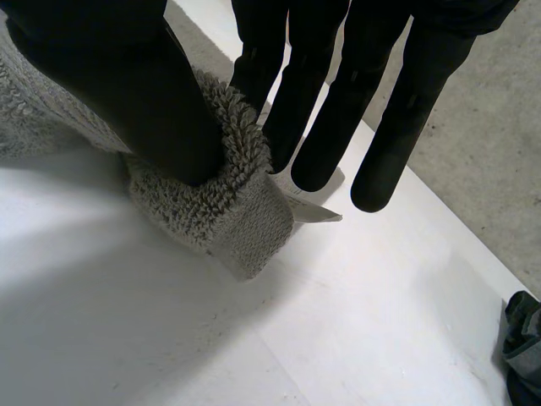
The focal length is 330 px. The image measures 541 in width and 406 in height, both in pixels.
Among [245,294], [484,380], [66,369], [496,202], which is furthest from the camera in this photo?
[496,202]

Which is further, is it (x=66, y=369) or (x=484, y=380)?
(x=484, y=380)

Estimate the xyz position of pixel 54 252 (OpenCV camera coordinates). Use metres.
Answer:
(-0.086, 0.021, 0.134)

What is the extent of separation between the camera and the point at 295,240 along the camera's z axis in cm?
23.4

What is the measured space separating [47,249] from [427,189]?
567 millimetres

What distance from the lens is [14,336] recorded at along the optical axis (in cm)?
11.1

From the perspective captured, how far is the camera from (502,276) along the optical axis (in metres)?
0.483

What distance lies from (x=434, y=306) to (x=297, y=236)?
6.24 inches

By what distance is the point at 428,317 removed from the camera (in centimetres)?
27.5

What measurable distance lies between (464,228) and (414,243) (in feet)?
0.761

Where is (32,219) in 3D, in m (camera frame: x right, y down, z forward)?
(-0.097, 0.008, 0.137)

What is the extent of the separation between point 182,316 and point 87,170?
0.088m

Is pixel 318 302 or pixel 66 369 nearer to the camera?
pixel 66 369

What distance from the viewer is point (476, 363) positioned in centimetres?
27.2

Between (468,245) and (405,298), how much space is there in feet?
0.916

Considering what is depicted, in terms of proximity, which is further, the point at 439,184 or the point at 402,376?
the point at 439,184

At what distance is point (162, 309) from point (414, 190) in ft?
1.500

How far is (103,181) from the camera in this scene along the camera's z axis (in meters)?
0.169

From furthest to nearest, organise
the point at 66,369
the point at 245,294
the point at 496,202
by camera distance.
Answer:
the point at 496,202
the point at 245,294
the point at 66,369

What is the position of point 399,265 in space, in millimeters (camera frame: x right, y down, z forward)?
(122, 60, 307)

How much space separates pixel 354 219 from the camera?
31.3 centimetres

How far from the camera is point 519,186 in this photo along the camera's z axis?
0.530m

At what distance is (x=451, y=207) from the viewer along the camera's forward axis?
0.595 metres
